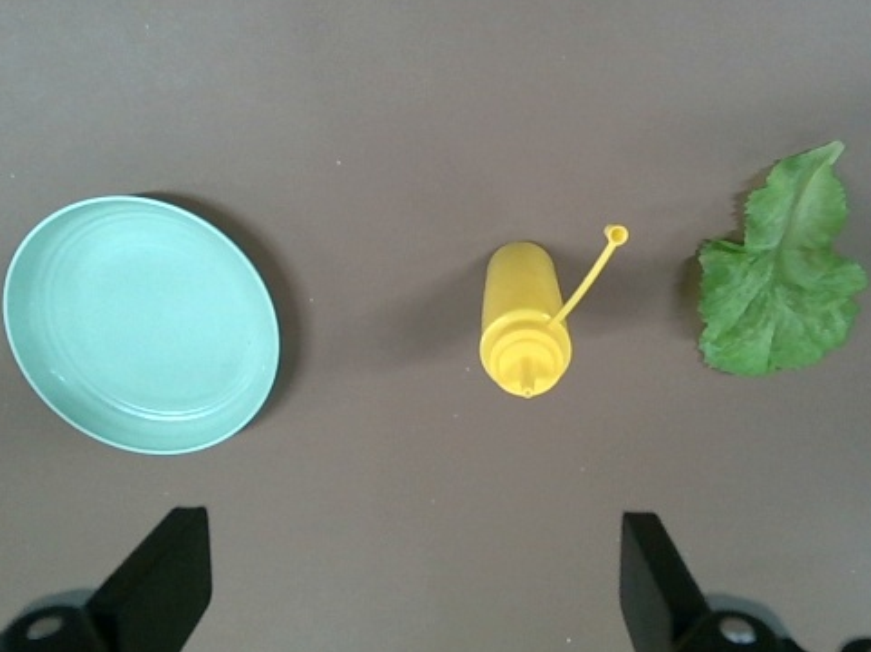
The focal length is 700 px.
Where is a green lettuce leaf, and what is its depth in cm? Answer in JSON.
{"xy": [779, 306], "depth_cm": 48.8}
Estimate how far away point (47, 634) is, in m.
0.103
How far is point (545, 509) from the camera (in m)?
0.558
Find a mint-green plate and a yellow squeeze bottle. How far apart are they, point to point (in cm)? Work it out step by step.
Mint-green plate: pixel (140, 316), depth ≈ 51.4 cm
Yellow squeeze bottle: pixel (526, 346), depth ≈ 35.4 cm
Gap across the image ≈ 27.1 cm
Depth gap = 51.4 − 35.4 = 16.0 cm
Distance = √(gap across the image² + depth gap²) = √(27.1² + 16.0²) = 31.5 cm
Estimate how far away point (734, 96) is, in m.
0.454
